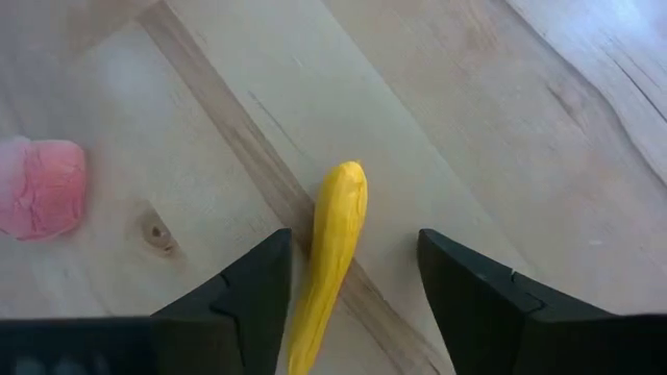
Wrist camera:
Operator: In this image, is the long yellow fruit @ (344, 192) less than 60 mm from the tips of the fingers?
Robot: yes
